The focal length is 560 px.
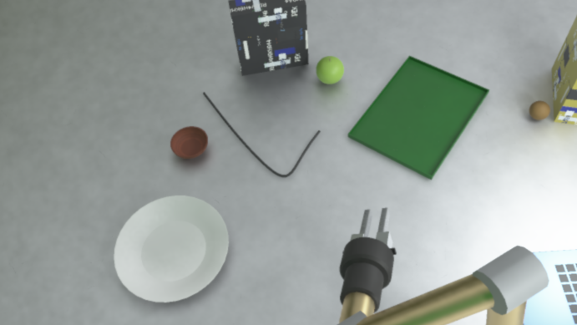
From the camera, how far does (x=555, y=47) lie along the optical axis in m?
1.376

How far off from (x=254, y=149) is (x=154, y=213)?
262 mm

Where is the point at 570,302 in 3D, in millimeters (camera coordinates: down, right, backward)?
(250, 506, -1021)

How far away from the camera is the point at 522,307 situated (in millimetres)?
698

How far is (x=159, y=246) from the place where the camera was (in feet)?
3.731

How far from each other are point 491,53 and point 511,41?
69 millimetres

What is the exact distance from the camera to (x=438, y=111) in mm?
1285

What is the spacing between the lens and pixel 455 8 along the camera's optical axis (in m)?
1.472

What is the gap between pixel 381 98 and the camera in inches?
51.85

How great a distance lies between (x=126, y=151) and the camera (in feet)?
4.197

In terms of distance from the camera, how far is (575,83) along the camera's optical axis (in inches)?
45.12

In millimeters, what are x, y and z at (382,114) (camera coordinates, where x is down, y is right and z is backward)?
(-112, 217, -1291)

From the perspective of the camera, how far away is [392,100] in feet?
4.301

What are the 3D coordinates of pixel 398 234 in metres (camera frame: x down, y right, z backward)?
(0.143, 0.220, -1.127)

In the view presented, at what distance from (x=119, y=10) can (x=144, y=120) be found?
0.419 m
